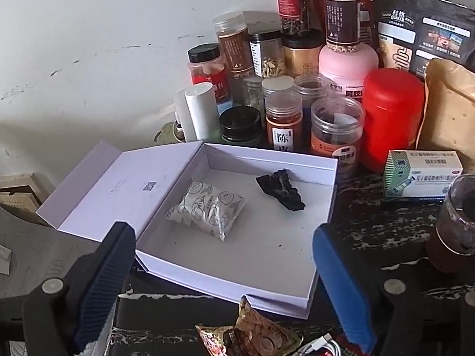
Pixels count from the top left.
If the robot pushed the red canister sideways toward the gold-brown wrapper, would it push to the left or right, as seen by the camera? left
From the camera's view, to catch the white printed packet near (x=206, y=211) before it topples sideways into the red canister, put the support on its right or left side? right
Suppose a lens blur is added that grows stronger with distance from the camera. Which of the gold-brown wrapper or the white printed packet near (x=206, y=211) would be more blurred? the white printed packet
